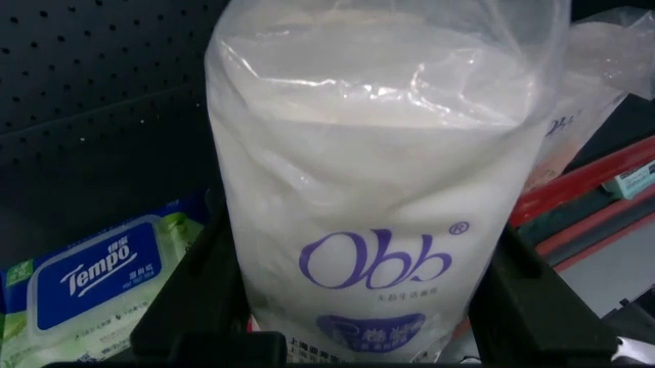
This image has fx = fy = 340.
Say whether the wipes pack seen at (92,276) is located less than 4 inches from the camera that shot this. no
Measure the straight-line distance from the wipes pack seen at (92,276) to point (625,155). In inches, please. 25.0
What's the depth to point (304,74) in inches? 2.6
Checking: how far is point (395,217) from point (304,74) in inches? 1.3
